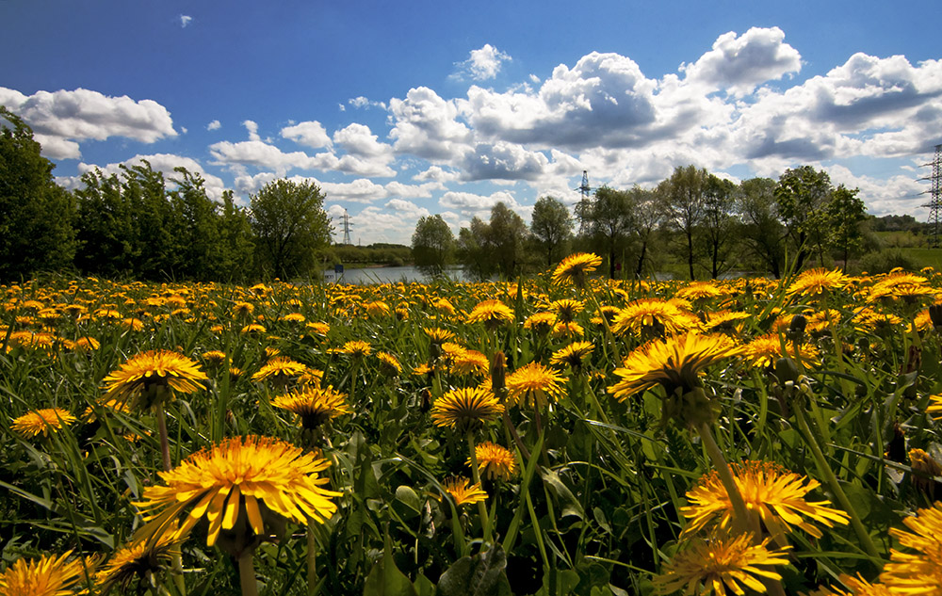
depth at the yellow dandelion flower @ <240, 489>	122 mm
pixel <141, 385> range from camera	144 mm
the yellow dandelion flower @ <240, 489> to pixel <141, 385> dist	46 mm
